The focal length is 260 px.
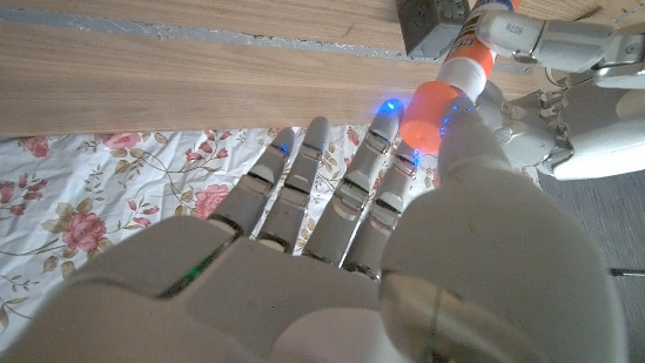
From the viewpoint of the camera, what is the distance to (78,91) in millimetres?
349

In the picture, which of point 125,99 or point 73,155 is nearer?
point 125,99

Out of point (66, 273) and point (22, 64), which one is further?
point (66, 273)

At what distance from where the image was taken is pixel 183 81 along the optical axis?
14.64 inches

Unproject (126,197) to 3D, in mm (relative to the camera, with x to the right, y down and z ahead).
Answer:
(-334, 27, 468)

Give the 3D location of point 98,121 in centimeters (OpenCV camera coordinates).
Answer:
(-34.0, -8.3, 42.4)

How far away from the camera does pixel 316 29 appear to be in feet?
1.070

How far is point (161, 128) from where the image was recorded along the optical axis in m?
0.489

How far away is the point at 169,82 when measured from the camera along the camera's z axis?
0.368 meters

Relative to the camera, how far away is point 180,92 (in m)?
0.394

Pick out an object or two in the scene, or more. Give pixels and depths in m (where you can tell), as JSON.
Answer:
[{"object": "orange cap", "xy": [428, 114]}, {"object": "small grey block", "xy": [431, 15], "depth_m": 0.278}]

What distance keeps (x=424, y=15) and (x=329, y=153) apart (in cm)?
36.8

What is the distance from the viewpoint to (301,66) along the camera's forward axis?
394 mm

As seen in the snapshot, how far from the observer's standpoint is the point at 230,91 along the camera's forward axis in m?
0.418

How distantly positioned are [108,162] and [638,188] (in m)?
2.077

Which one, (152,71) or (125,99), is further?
(125,99)

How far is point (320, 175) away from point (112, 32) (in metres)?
0.400

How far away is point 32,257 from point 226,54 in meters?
0.407
